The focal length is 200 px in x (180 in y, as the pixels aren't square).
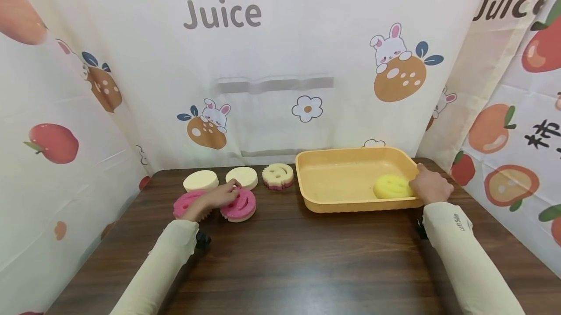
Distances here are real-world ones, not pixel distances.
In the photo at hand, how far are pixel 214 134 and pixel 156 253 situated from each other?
1.243ft

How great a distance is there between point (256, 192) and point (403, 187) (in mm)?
424

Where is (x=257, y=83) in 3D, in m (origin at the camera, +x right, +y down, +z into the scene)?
(-0.059, -0.210, 0.517)

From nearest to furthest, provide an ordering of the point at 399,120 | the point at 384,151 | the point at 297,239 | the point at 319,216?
1. the point at 297,239
2. the point at 319,216
3. the point at 399,120
4. the point at 384,151

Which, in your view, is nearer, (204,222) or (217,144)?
(204,222)

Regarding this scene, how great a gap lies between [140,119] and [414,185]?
2.622ft

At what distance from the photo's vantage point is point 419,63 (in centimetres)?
51.8

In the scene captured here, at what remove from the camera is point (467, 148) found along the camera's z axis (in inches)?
22.74

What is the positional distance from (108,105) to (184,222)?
0.461m

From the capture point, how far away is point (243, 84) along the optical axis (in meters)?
0.521

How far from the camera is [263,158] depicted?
28.20 inches

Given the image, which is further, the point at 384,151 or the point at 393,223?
the point at 384,151

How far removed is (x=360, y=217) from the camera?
1.787ft

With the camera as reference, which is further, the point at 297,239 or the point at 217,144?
the point at 217,144

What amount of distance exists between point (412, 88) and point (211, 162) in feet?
2.222

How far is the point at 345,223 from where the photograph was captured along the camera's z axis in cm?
53.1

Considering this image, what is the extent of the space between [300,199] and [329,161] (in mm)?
193

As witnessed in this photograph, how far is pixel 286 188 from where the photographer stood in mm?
637

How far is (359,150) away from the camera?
69.2 centimetres

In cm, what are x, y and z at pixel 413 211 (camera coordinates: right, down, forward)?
(34.6, 15.6, 53.1)

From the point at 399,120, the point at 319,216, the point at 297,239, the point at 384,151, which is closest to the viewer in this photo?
the point at 297,239

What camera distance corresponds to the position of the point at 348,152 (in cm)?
69.7

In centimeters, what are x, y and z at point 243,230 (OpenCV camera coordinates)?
(-9.4, 20.8, 52.1)
